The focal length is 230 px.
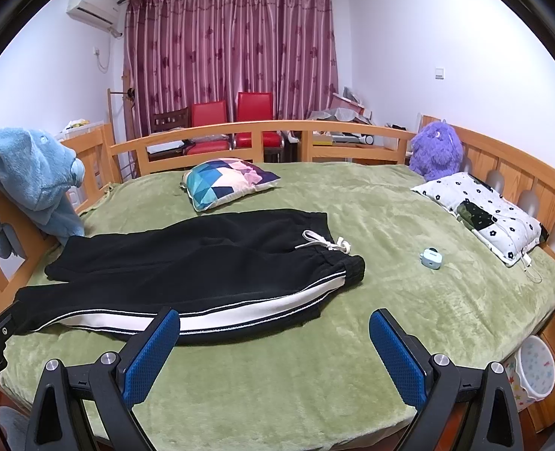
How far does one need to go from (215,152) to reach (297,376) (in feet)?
3.810

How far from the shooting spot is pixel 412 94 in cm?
139.9

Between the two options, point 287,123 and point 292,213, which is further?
point 287,123

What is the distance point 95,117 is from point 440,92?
2799 millimetres

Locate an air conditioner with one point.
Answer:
[92, 5]

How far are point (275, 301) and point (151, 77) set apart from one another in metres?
2.712

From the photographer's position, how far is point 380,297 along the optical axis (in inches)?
17.28

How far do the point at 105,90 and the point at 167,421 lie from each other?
262.4 centimetres

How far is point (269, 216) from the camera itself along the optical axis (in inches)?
27.59

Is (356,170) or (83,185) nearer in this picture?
(83,185)

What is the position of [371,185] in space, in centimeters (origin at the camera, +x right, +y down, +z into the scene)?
(45.3, -20.0, 104.7)

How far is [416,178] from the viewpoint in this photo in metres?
1.178

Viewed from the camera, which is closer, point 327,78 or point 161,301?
point 161,301

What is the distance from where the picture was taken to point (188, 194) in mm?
939

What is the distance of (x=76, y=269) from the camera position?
48.9cm

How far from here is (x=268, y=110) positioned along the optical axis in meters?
2.180

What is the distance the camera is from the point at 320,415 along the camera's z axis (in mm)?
241

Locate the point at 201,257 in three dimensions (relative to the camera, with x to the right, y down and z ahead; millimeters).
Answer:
(-165, 68, 482)
